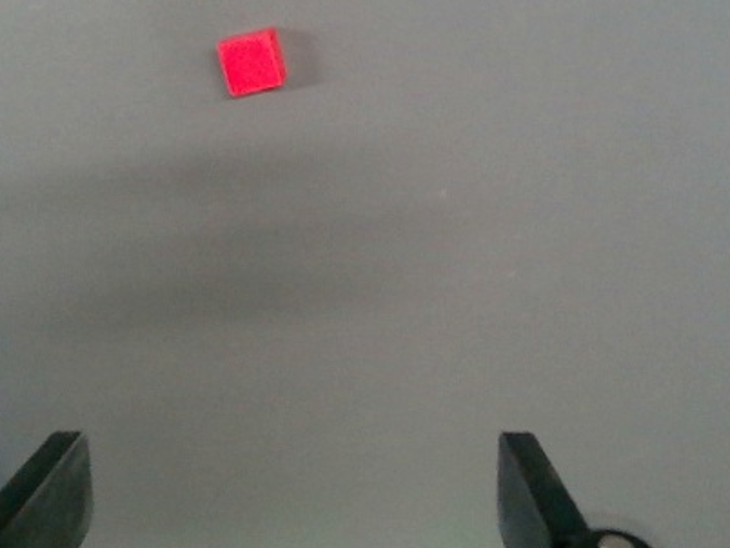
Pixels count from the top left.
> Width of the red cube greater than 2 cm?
Yes
